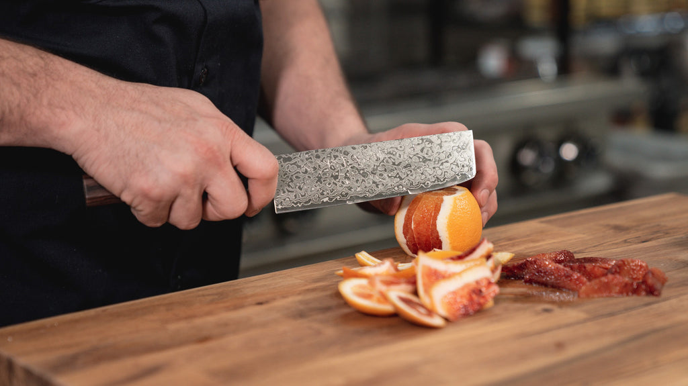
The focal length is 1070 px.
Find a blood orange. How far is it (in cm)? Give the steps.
Position in the image: (438, 221)
Edges: (394, 227), (481, 214)
Size in the image = sqrt((481 - 394)^2 + (227 - 214)^2) = 88 px
True size ≈ 6.6 cm
Depth = focal length * true size / size in the image = 1070 * 6.6 / 88 = 80.2 cm
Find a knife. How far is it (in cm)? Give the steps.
Position in the image: (359, 172)
Edges: (87, 202), (475, 158)
Size in the image = sqrt((475 - 87)^2 + (202 - 158)^2) = 390 px
True size ≈ 29.6 cm
Depth = focal length * true size / size in the image = 1070 * 29.6 / 390 = 81.2 cm
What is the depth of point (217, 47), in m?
0.86
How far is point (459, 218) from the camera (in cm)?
79.0
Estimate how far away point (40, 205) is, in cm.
79.1
